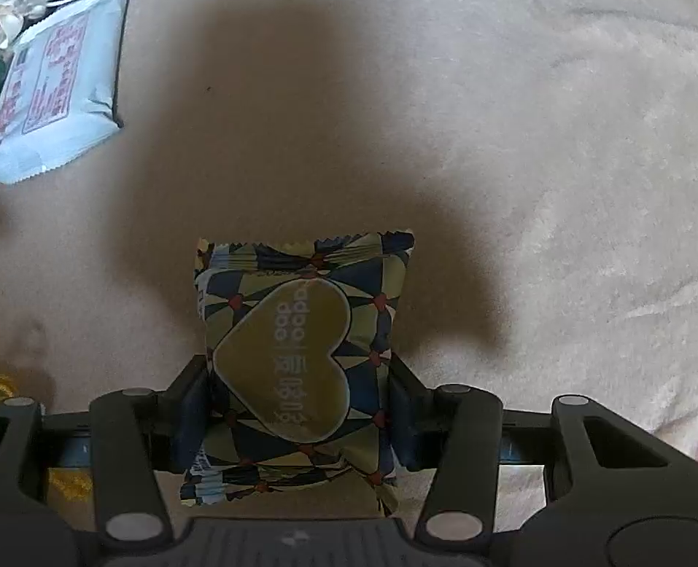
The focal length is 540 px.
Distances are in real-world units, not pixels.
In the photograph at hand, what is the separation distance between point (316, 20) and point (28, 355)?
19.4 cm

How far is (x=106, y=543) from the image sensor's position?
51 mm

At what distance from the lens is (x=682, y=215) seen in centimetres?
15.2

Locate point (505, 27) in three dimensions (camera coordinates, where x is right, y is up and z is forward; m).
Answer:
(0.063, 0.097, 0.184)

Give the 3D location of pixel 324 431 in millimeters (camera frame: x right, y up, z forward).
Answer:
(-5, -32, 112)

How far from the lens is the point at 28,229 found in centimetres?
21.8

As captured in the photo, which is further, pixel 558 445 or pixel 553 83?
pixel 553 83

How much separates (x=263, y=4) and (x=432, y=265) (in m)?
0.144

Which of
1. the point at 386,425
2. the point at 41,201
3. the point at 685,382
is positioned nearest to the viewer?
the point at 386,425

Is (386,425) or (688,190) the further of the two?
(688,190)

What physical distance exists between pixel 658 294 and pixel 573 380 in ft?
0.127

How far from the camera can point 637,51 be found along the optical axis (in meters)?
0.167

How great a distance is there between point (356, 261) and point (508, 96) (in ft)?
0.343

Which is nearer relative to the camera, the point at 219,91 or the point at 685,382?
the point at 685,382

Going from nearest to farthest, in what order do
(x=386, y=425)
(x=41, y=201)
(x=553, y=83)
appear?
(x=386, y=425), (x=553, y=83), (x=41, y=201)

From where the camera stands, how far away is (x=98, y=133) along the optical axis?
0.708 ft

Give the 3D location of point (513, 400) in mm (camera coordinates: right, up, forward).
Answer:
(50, -36, 156)

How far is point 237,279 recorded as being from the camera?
0.115m

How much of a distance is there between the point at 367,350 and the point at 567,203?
9.5 cm

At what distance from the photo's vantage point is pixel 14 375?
0.202 metres

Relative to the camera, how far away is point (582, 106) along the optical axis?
16.9 cm

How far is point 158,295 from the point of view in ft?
0.639

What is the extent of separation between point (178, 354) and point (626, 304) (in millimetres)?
155
